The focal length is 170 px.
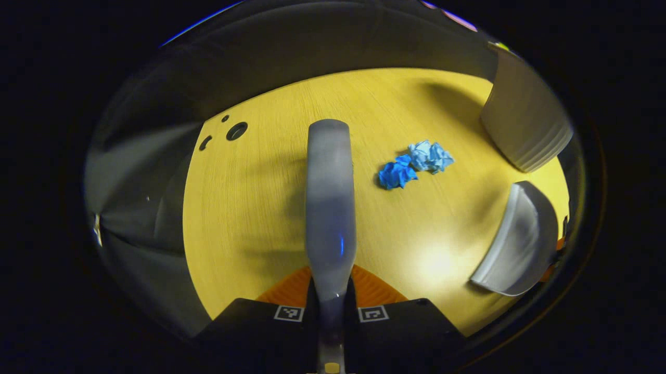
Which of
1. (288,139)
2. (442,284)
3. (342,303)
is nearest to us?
(342,303)

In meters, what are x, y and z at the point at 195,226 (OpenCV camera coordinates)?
(-0.219, 0.066, 0.194)

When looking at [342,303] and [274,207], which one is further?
[274,207]

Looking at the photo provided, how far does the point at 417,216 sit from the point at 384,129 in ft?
0.46

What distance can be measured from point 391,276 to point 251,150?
26.6cm

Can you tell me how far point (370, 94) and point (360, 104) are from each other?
0.04 m

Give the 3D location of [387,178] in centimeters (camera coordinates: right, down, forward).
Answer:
(6.2, -1.4, 17.8)

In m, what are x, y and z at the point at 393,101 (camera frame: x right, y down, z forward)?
(0.105, -0.172, 0.233)

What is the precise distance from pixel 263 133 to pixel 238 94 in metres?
0.14

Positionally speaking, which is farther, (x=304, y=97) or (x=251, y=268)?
(x=304, y=97)

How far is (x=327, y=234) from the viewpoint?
104 millimetres

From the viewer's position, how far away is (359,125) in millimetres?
219

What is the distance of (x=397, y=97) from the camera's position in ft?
0.78

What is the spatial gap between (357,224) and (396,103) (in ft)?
0.76

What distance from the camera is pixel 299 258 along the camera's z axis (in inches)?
6.52

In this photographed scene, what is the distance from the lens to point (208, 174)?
0.738 ft

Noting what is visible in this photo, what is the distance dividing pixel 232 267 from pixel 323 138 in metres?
0.21

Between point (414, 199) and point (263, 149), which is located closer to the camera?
point (414, 199)

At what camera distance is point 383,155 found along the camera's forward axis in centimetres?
19.8

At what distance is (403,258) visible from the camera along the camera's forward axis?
0.496 feet

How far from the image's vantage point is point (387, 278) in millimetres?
146

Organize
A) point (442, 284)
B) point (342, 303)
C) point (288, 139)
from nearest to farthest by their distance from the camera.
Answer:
point (342, 303) → point (442, 284) → point (288, 139)

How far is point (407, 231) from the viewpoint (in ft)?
0.53
